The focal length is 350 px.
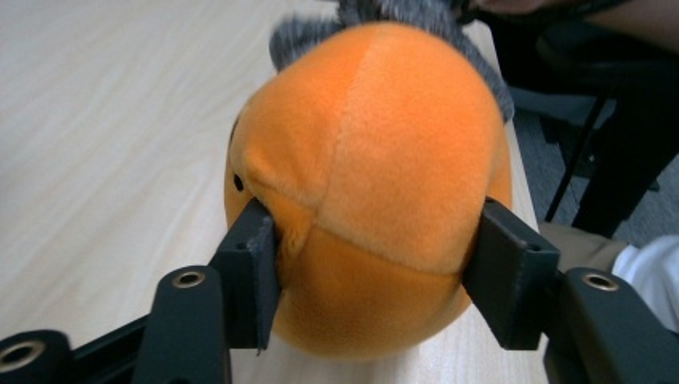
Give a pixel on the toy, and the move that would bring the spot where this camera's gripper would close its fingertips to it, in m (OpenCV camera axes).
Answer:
(369, 184), offset (-0.003, -0.009, -0.037)

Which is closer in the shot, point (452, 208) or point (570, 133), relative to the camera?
point (452, 208)

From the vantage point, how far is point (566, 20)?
0.919ft

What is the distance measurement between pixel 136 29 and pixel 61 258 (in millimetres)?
288

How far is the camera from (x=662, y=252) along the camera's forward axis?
0.319 meters

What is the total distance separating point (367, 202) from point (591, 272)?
46 mm

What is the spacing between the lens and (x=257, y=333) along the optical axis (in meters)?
0.071

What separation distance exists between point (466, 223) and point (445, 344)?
0.385ft

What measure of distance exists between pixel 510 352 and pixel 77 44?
45.4 centimetres

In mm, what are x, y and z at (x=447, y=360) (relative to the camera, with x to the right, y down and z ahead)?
(53, 83, 169)

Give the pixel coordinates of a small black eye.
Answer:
[237,183]

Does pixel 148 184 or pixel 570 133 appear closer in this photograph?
pixel 148 184

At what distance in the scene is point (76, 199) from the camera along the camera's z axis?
221 millimetres

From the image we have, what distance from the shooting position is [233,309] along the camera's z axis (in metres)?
0.070

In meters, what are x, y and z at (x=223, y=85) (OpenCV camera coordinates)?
(-0.105, -0.096, 0.313)

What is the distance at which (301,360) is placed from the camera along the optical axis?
16.6 cm

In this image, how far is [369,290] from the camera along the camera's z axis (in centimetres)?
8.1

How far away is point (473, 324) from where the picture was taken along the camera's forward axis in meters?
0.182

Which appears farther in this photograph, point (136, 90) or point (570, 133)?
point (570, 133)
